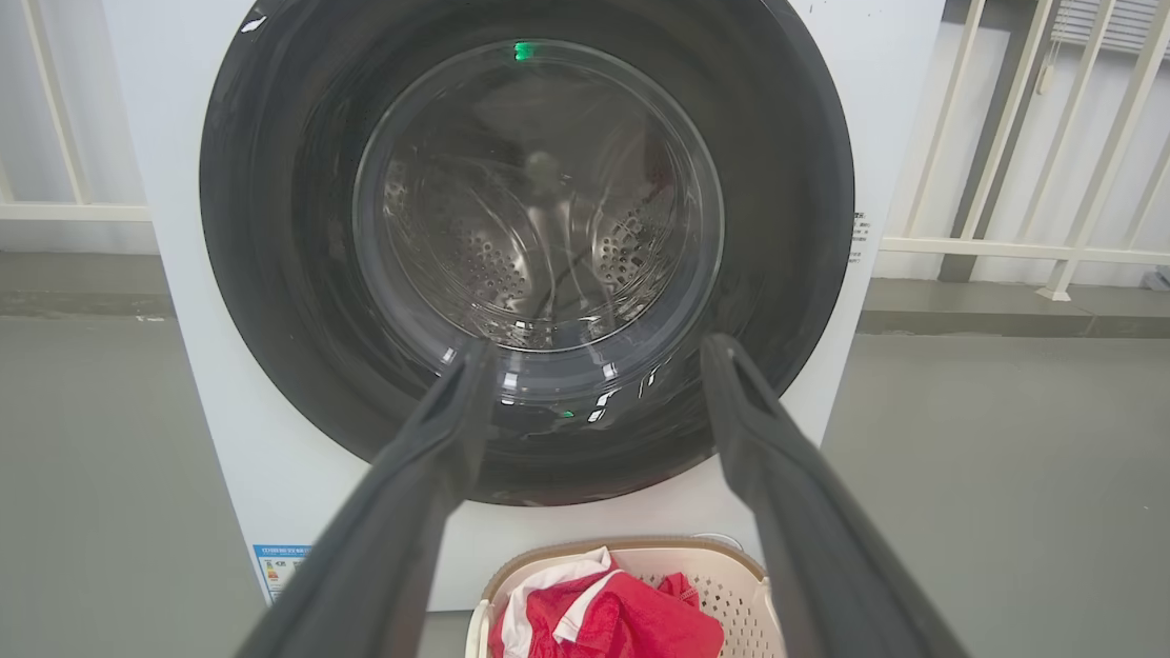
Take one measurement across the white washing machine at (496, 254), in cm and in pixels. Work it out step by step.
Physical span ~ 60.8 cm
Endpoints: (162, 254), (874, 254)
Span in the image = 874 - 162 = 712 px
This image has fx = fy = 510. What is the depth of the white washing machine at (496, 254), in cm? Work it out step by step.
Distance from the camera = focal length * physical span / span in the image = 510 * 60.8 / 712 = 43.6 cm
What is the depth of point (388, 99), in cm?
39.3
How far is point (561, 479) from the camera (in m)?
0.491
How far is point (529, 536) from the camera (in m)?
0.586
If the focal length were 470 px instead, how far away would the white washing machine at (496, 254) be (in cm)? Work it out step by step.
Distance from the camera = focal length * physical span / span in the image = 470 * 60.8 / 712 = 40.1 cm
